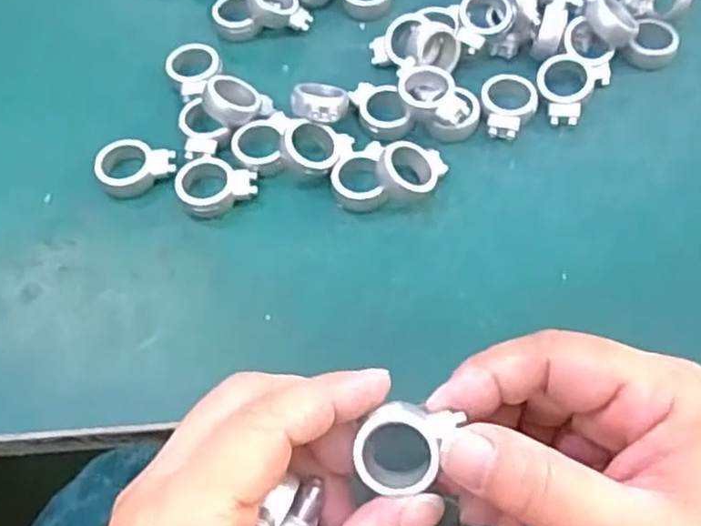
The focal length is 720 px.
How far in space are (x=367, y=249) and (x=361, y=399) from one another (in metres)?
0.11

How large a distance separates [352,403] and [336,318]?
0.290 feet

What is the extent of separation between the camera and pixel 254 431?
19.3 centimetres

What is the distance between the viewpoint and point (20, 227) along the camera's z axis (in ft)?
1.04

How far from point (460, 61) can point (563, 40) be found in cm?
4.9

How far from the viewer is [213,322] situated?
0.952 ft

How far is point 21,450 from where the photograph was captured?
27.4 centimetres

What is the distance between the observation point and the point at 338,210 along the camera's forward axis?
31.2cm

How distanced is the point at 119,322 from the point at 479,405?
155 mm

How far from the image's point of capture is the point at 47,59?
1.223 feet

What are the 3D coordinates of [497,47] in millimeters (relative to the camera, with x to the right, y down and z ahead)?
(72, -105, 348)

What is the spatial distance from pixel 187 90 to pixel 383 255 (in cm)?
12.8

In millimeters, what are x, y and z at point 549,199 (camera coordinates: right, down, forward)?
(87, -28, 310)

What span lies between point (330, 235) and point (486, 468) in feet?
0.46

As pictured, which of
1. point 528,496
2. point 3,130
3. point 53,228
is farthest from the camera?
point 3,130

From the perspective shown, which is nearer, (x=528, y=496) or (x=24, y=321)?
(x=528, y=496)

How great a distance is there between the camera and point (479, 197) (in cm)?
31.2

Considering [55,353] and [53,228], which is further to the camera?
[53,228]

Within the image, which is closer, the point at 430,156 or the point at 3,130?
the point at 430,156

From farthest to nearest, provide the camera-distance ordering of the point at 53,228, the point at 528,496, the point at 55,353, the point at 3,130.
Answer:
the point at 3,130, the point at 53,228, the point at 55,353, the point at 528,496

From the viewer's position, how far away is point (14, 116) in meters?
0.35

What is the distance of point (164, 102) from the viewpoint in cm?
34.4

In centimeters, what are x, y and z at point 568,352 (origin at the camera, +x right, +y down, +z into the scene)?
(6.1, 2.5, 20.0)
